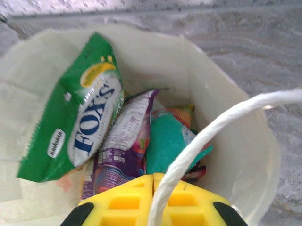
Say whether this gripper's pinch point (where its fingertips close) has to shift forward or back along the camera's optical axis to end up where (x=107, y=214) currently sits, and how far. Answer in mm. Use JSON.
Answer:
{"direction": "back", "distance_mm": 35}

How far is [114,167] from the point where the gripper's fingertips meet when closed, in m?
0.089

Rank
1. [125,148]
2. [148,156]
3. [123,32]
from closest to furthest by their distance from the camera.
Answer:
[123,32]
[125,148]
[148,156]

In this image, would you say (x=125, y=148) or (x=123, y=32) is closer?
(x=123, y=32)

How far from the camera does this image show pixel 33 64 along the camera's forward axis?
0.562ft

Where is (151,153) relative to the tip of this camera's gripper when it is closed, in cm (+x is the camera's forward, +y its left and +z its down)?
(11.7, 0.2, 1.0)

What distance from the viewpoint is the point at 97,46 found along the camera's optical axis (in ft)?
0.529

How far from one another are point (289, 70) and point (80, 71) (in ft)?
1.220

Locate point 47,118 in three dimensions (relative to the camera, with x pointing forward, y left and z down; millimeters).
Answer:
(148, 84, 5)

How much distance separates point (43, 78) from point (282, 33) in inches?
17.12

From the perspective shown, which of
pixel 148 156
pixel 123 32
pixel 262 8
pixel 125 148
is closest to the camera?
pixel 123 32

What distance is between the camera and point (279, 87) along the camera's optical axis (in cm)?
34.0

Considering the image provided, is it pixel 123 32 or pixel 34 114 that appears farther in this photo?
pixel 34 114

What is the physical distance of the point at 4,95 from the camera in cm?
16.9

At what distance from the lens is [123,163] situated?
181 mm

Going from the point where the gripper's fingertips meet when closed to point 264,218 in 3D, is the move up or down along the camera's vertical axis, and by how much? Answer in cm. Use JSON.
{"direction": "down", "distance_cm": 13.2}

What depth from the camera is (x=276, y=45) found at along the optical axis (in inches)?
14.33

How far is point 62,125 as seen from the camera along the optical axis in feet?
0.515

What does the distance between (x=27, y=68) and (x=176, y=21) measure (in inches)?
14.56

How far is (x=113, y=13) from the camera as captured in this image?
19.86 inches

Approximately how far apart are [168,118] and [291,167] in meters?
0.233

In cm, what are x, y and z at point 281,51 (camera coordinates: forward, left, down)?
(35.7, -25.4, -12.0)

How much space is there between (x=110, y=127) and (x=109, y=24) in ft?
1.319

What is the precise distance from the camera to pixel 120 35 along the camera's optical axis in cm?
15.6

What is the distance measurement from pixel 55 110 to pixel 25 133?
0.066 m

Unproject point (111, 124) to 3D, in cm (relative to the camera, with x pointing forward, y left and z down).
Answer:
(19.0, 4.2, 1.2)

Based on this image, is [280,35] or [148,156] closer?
[148,156]
